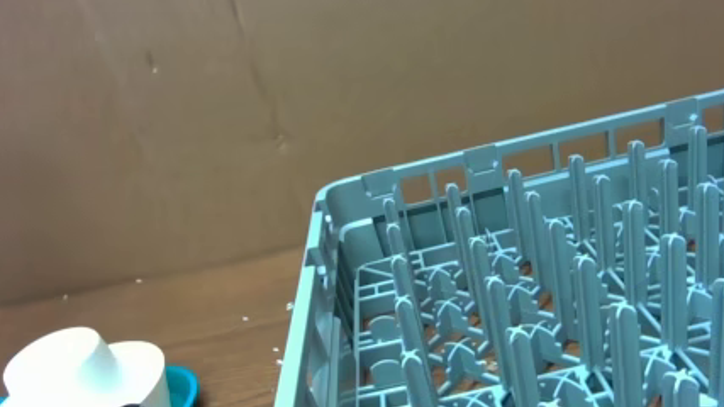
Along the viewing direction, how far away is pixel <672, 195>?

0.412 m.

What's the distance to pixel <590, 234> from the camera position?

0.459 m.

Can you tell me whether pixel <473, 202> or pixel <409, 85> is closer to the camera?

Pixel <473, 202>.

